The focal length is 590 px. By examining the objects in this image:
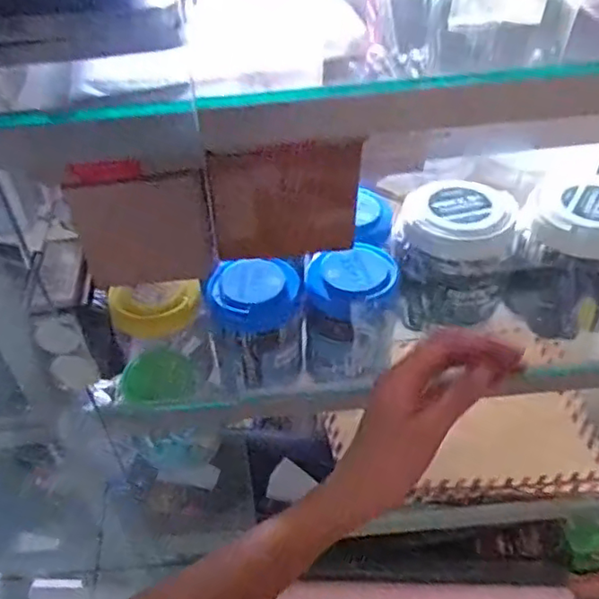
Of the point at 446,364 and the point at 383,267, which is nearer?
the point at 446,364

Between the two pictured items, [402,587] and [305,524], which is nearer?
[305,524]

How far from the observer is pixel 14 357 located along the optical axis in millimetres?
649

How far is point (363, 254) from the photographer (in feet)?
1.96

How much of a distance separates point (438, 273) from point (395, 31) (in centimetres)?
79.7

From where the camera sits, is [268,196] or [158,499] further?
[158,499]

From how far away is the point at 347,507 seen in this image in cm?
33.8

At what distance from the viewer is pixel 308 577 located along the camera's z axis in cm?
72.6

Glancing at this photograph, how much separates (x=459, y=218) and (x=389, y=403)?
1.233 ft

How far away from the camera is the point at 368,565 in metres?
0.74

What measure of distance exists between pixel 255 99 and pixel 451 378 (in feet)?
0.61

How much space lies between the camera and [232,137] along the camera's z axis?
0.43 metres

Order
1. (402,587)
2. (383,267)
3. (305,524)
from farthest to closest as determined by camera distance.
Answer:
(402,587) > (383,267) > (305,524)

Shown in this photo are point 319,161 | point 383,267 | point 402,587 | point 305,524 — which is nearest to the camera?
point 305,524

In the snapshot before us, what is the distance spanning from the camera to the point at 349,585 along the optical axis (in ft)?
2.43

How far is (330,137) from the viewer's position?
0.45 metres

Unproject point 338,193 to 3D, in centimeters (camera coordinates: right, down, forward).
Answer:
(3.1, -8.6, 48.8)

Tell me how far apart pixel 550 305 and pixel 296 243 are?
350 millimetres

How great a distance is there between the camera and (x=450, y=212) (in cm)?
66.6

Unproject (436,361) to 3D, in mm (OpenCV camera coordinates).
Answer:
(77, 36, 340)

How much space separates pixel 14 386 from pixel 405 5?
105.1cm

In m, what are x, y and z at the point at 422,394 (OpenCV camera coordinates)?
(0.070, 0.055, 0.340)

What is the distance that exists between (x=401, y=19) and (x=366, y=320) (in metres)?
0.89
